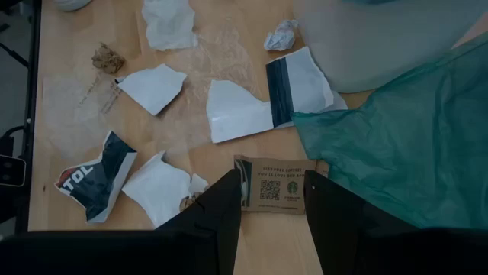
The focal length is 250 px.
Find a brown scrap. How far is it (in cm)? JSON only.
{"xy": [109, 61], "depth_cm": 39.0}
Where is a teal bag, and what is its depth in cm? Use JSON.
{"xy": [402, 147], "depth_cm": 24.8}
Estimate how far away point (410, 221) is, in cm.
22.3
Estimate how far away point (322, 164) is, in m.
0.26
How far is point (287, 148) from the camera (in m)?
0.30
